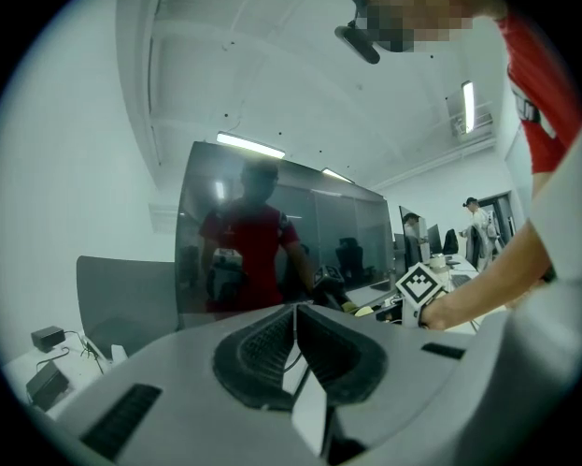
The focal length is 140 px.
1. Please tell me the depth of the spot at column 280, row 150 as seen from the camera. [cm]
Approximately 231.8 cm.
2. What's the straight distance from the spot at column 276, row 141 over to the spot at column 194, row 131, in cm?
Approximately 168.0 cm.
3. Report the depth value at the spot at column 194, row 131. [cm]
Approximately 207.6 cm.
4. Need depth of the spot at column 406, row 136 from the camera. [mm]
Approximately 2323 mm.
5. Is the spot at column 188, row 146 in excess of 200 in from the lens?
Nope.
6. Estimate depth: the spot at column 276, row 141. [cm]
Approximately 270.6 cm.
